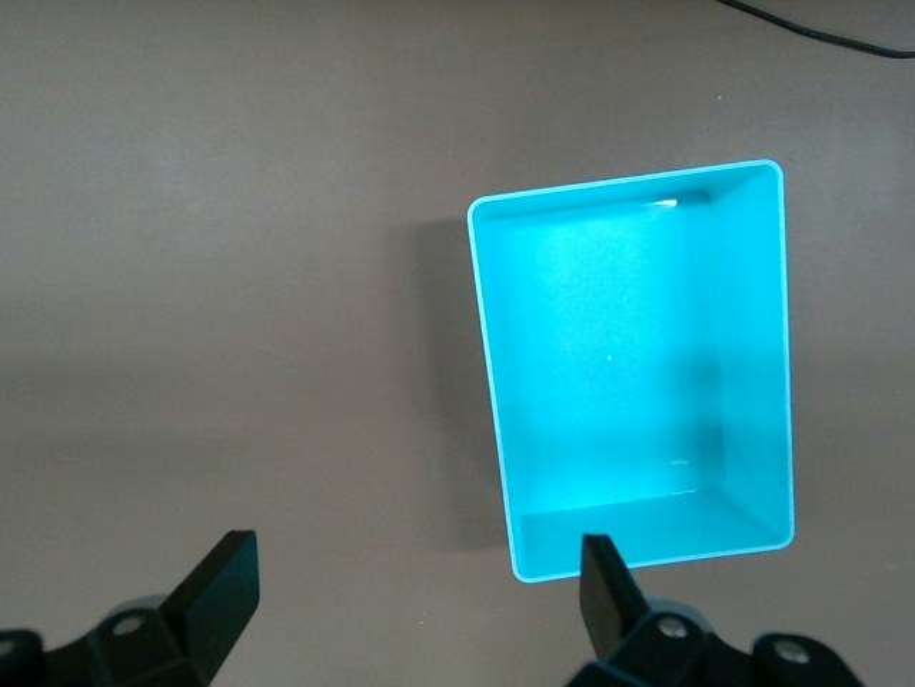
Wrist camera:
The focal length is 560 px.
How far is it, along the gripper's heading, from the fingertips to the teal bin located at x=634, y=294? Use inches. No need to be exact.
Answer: About 14 in, forward only.
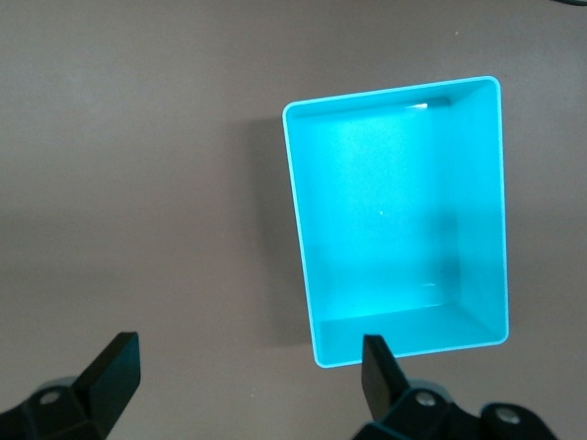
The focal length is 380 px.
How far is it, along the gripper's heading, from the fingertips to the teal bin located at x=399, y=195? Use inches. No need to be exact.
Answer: About 14 in, forward only.
